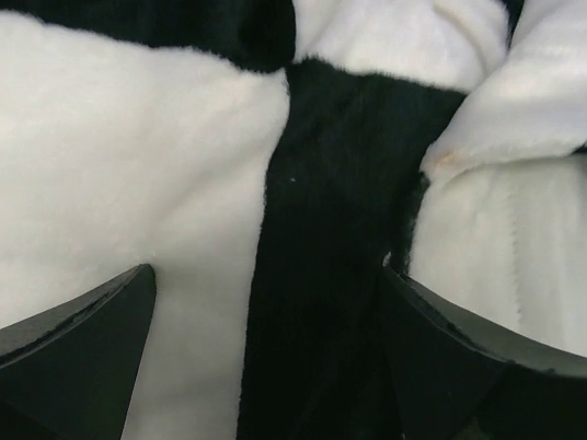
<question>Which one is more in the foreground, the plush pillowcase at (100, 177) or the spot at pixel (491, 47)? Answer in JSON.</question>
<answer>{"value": "plush pillowcase at (100, 177)"}</answer>
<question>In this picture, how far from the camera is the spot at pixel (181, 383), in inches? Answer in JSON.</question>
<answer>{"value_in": 5.4}</answer>
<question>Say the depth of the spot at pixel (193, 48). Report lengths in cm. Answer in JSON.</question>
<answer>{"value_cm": 15.4}</answer>
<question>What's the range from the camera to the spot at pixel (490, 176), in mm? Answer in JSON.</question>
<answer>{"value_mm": 150}</answer>
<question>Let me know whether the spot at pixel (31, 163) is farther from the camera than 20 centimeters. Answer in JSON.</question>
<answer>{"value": false}</answer>
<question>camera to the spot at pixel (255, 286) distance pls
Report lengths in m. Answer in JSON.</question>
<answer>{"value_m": 0.142}</answer>
